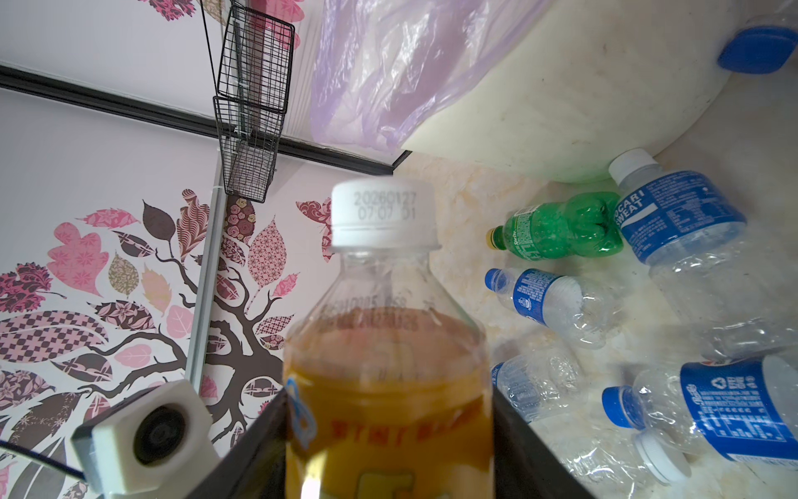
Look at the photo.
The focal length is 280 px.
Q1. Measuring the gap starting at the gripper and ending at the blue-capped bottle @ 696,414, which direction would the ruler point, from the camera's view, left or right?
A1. Right

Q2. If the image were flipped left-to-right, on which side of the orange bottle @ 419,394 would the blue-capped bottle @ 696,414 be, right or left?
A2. Left

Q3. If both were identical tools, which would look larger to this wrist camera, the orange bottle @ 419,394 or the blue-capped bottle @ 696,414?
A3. The orange bottle

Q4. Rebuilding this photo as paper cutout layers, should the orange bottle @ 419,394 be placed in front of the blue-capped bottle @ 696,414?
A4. Yes

